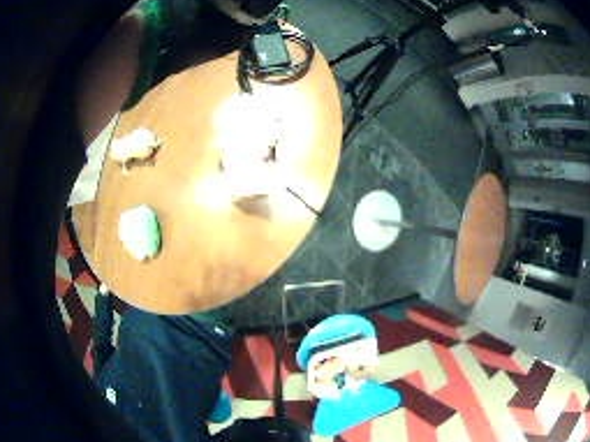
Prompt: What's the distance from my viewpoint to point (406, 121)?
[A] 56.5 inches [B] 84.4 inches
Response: A

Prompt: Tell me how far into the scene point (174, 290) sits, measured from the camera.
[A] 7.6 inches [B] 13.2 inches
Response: B

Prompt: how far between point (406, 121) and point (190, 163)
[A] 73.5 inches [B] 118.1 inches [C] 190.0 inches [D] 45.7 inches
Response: A

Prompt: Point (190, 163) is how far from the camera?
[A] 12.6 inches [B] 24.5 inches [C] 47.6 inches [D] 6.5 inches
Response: A

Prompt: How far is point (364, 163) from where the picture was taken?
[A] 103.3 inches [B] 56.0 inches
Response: B

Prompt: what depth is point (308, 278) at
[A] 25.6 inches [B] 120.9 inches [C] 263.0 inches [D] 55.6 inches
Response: D

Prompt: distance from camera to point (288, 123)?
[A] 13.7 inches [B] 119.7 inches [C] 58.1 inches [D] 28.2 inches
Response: A

